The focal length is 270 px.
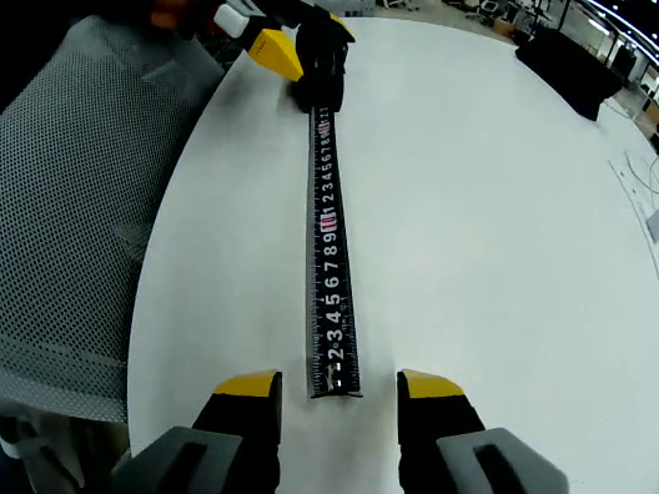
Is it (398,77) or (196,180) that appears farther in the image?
(398,77)

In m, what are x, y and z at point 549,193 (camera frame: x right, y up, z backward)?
(0.207, 0.051, -0.182)

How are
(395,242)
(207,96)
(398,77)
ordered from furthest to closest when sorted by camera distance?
(207,96) → (398,77) → (395,242)

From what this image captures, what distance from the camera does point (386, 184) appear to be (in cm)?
18.9

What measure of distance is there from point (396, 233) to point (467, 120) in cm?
16.9

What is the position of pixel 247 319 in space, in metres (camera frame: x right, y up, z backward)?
(-0.049, -0.043, -0.148)

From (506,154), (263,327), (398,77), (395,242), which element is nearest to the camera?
(263,327)

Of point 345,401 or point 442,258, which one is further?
point 442,258

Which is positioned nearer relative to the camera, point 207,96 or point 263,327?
point 263,327

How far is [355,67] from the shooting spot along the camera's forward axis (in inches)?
11.06

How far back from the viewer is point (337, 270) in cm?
14.7

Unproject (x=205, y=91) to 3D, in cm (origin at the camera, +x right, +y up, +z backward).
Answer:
(-16.9, 21.1, -28.6)

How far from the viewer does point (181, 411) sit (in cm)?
12.2

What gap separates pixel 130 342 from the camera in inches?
5.60

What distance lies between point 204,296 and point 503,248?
20.8cm

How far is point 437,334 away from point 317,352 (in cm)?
6.9

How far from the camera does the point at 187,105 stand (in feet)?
0.862

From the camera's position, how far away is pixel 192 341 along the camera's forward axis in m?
0.143

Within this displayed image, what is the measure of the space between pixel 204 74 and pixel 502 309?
42.4 centimetres

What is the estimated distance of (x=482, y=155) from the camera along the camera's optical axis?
0.202 meters

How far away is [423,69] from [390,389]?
0.364 metres

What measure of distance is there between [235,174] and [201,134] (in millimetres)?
87

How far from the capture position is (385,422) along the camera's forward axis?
118 mm
